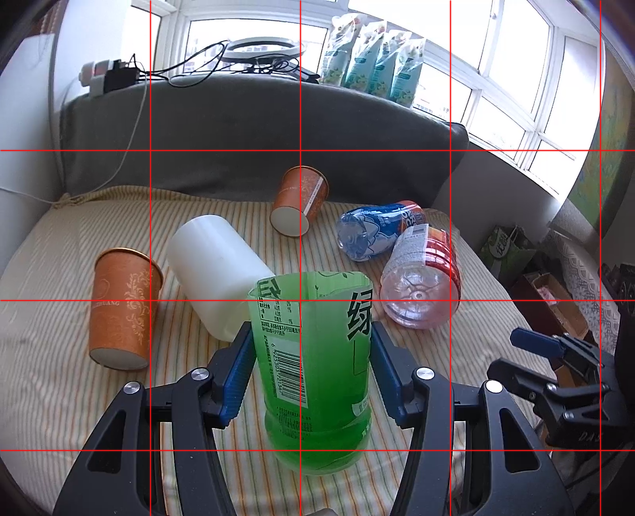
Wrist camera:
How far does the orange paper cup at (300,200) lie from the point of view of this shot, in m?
~0.288 m.
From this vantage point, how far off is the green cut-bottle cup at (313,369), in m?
~0.093 m.
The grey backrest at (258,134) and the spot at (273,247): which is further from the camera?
The grey backrest at (258,134).
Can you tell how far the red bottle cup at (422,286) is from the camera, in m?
~0.203 m.
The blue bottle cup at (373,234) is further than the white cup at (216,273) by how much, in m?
~0.104 m.
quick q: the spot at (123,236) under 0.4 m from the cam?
Yep.
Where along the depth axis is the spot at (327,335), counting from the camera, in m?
~0.093 m.
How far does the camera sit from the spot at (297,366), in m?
~0.094 m.
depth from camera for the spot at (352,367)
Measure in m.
~0.098 m.
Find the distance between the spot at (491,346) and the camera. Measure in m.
~0.232 m.
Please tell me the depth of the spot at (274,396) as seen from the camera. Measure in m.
~0.102 m.
